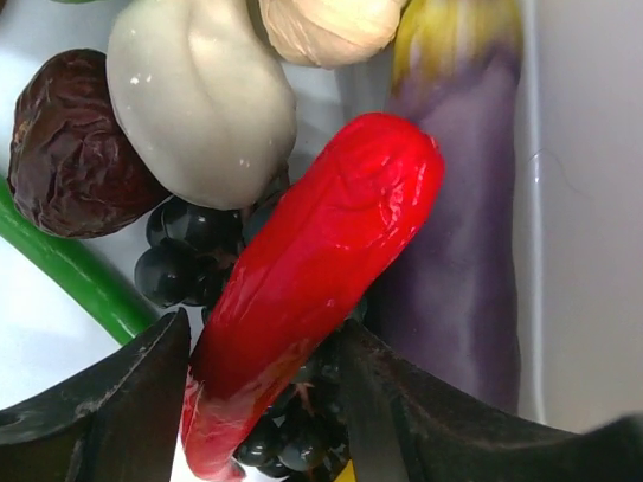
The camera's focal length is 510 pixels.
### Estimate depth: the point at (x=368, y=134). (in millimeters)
The range from the camera to the point at (x=368, y=134) is 105 millimeters.

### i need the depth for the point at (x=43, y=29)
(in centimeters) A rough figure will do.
The point at (x=43, y=29) sits 15 centimeters from the camera.

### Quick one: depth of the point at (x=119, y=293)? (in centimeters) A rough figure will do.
The estimated depth of the point at (x=119, y=293) from the camera is 17 centimeters.

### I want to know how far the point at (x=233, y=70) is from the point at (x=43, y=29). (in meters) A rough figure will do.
The point at (x=43, y=29) lies at a distance from the point at (x=233, y=70) of about 0.07 meters.

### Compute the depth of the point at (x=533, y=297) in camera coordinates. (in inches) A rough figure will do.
Along the camera's viewing axis, the point at (x=533, y=297) is 6 inches out.

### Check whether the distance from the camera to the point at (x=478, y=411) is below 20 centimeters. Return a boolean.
true

